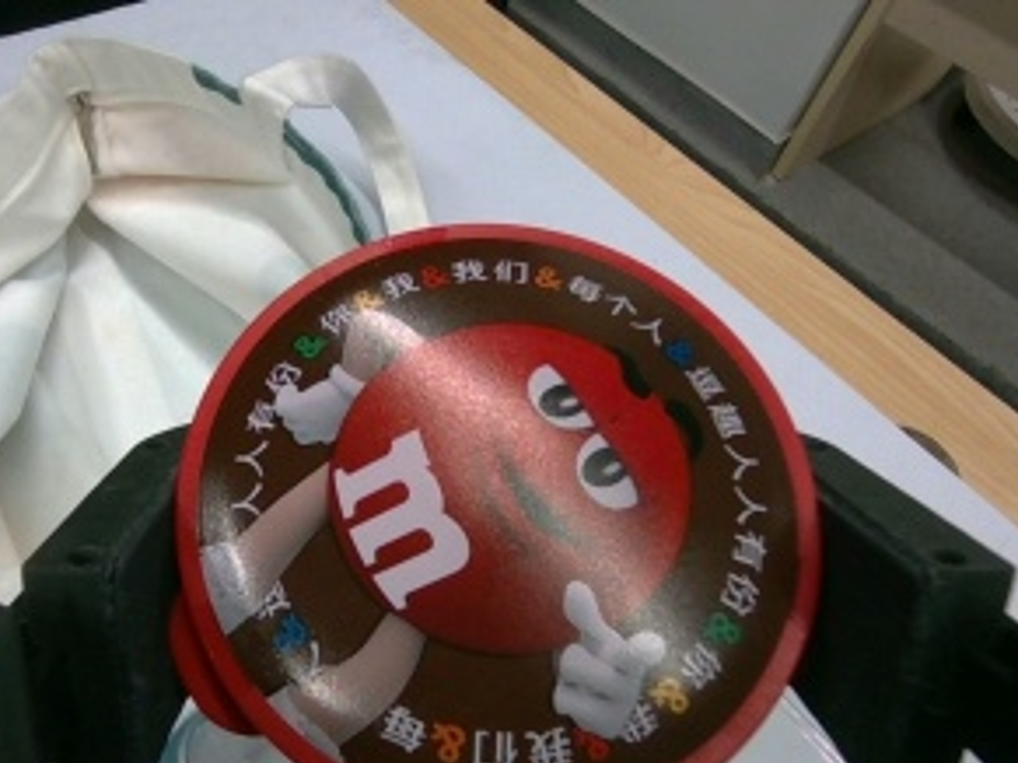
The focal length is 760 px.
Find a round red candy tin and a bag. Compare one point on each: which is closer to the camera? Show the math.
Round red candy tin: pixel (498, 491), depth ≈ 8.1 cm
Bag: pixel (50, 253), depth ≈ 36.7 cm
Compare the depths: 8.1 < 36.7
Answer: round red candy tin
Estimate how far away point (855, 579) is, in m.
0.07
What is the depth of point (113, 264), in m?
0.39
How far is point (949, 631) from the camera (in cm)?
6.7
